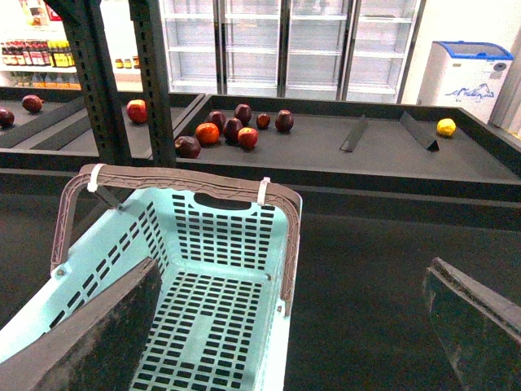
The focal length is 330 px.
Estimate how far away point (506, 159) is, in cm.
111.1
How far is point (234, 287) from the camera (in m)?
0.613
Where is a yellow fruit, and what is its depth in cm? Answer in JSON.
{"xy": [445, 125], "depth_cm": 131.5}
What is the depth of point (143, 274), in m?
0.087
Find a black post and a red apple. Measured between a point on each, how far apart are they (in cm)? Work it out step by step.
Black post: at (80, 15), depth ≈ 69.5 cm
Red apple: at (248, 136), depth ≈ 117.8 cm
Gap in the image plane ≈ 38.7 cm
Depth gap = 117.8 - 69.5 = 48.3 cm
Straight-line distance = sqrt(gap in the image plane^2 + depth gap^2) = sqrt(38.7^2 + 48.3^2) = 61.9 cm
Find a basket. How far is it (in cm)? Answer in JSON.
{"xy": [217, 336], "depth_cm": 53.0}
